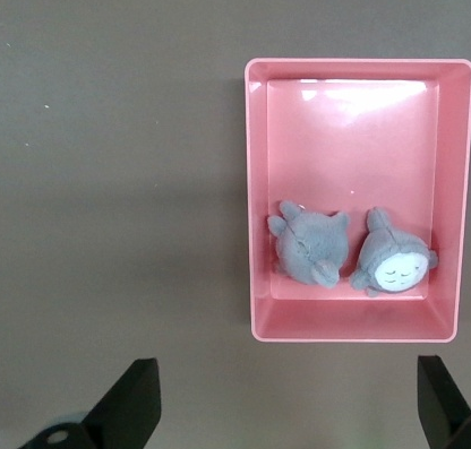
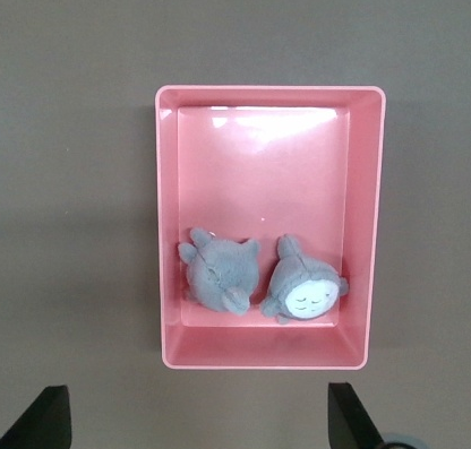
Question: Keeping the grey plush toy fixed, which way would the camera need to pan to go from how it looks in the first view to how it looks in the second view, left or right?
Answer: Right.

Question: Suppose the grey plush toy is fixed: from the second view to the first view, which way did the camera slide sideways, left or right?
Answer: Left.

